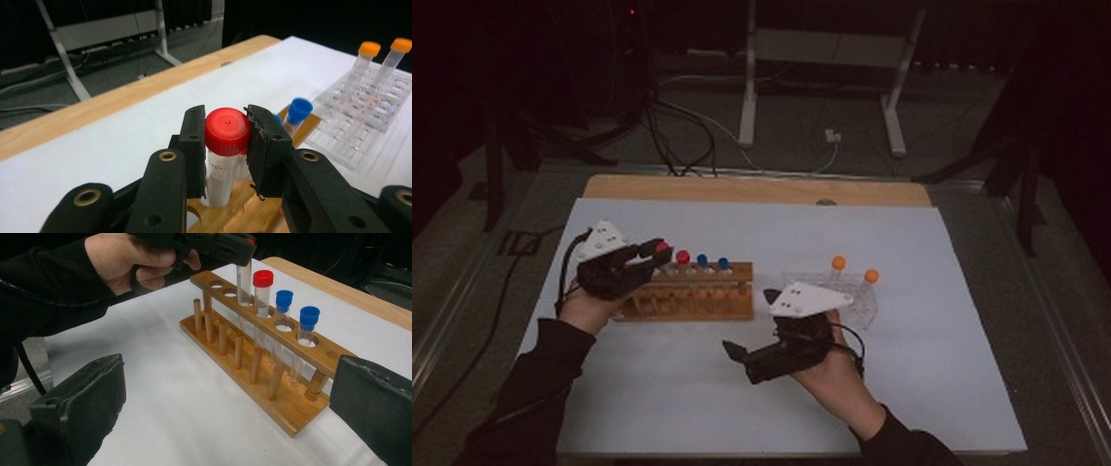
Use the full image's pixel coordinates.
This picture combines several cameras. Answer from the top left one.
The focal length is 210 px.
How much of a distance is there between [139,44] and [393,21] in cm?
193.2

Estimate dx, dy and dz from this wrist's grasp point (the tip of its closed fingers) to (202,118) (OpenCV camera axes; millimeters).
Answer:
(-11, -7, -24)

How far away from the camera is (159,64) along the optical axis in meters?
1.79

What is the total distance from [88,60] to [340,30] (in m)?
1.83

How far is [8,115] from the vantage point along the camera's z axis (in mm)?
1273

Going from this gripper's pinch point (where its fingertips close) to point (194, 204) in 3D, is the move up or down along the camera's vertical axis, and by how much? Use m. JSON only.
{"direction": "down", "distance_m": 0.051}

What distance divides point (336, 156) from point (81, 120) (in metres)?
0.39

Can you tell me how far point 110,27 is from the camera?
60.62 inches

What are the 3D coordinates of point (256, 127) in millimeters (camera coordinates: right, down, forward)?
(20, 4, 83)

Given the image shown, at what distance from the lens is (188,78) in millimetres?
467

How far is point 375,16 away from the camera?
0.78 metres

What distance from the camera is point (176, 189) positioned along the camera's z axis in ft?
0.18

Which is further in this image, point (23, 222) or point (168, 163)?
point (23, 222)

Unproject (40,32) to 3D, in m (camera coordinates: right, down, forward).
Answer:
(-1.305, -0.665, 1.648)

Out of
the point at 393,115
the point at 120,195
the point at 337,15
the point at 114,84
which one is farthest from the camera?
the point at 114,84

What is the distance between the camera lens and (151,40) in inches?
86.20

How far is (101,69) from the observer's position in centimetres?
172.0

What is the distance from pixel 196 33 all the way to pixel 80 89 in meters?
1.44

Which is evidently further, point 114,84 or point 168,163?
point 114,84

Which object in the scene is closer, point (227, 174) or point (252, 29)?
point (227, 174)

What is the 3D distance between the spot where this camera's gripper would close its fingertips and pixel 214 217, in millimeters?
61

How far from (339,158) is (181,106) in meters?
0.24

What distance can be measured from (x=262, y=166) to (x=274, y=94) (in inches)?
13.29

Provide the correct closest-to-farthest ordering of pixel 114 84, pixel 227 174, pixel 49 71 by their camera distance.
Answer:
pixel 227 174 → pixel 114 84 → pixel 49 71

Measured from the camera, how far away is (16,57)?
5.293ft

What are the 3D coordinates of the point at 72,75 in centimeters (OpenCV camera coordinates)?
(-92.5, -28.9, 145.1)

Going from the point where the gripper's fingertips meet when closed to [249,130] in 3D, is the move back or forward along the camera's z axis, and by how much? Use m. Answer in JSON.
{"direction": "back", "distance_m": 0.024}
